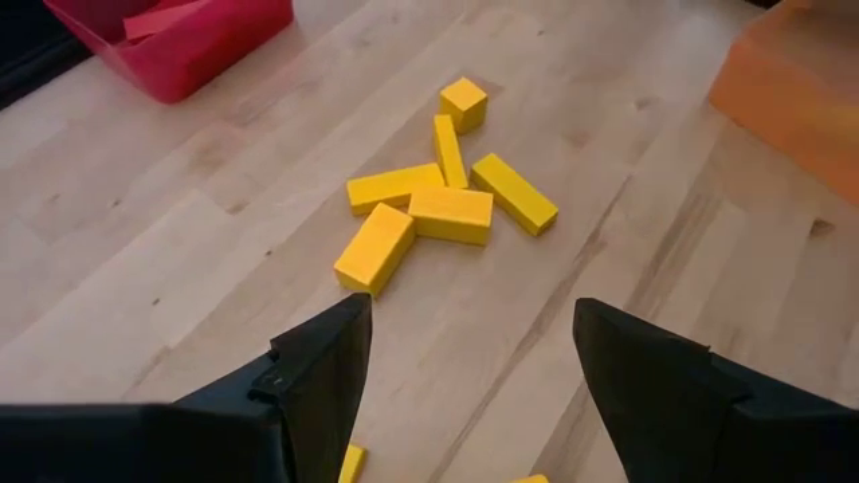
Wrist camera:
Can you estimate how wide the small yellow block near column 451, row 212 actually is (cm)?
about 3.7 cm
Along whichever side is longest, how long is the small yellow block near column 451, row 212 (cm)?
about 5.8 cm
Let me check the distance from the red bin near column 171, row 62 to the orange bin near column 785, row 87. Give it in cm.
about 51.5 cm
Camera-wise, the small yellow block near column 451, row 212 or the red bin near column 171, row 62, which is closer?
the small yellow block
